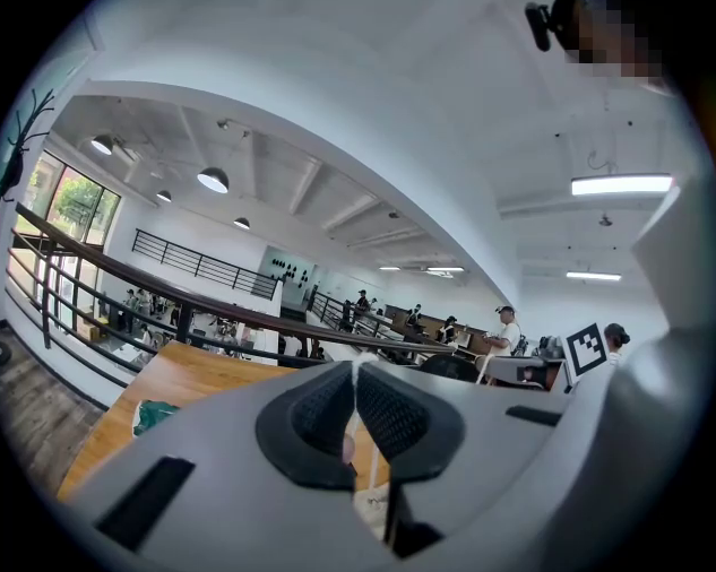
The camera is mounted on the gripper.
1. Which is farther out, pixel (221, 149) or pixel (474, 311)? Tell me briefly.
Looks like pixel (474, 311).
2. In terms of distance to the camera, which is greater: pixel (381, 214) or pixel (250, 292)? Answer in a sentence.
Pixel (250, 292) is the more distant one.
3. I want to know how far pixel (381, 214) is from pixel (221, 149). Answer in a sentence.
My estimate is 14.4 feet.
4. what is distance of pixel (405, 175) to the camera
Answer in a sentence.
The depth is 4.1 feet.
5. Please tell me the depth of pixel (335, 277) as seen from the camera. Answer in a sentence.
That's 23.2 feet.
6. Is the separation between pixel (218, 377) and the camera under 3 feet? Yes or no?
Yes.
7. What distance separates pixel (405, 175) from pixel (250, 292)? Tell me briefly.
Around 19.8 feet.
